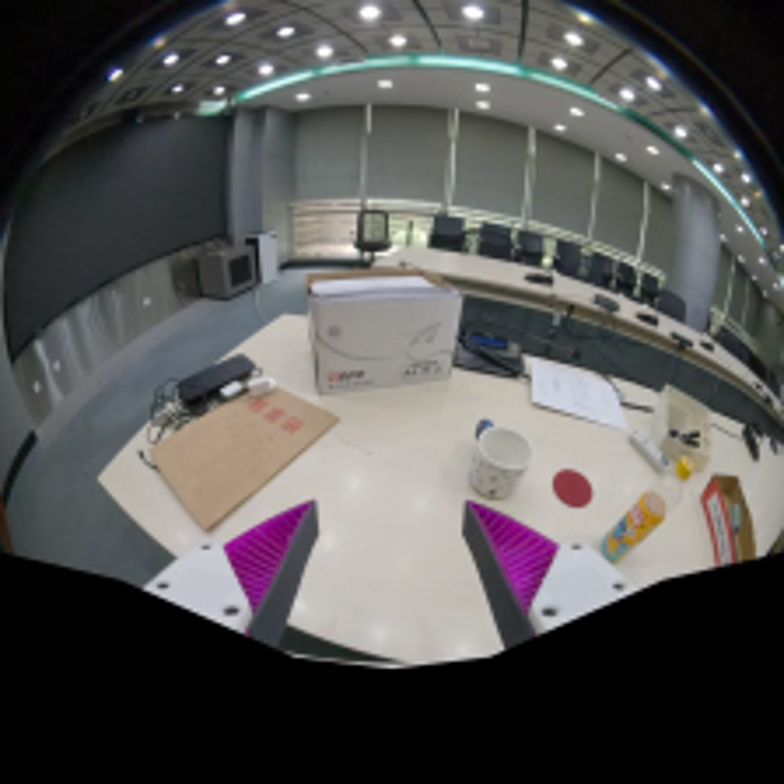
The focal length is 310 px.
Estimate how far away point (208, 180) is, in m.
2.73
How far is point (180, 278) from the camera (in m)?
3.02
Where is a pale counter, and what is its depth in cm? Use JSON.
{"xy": [386, 491], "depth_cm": 48.0}
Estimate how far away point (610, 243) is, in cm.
410.3
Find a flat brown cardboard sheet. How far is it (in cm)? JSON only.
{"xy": [239, 453], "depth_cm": 51.3}
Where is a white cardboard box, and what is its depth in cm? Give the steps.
Pixel: (379, 334)
Edge pixels: (309, 336), (456, 336)
Span in pixels = 456 - 309 = 147 px
Actual span ~ 32.1 cm
Depth = focal length * actual span / span in pixels = 310 * 32.1 / 147 = 67.7 cm
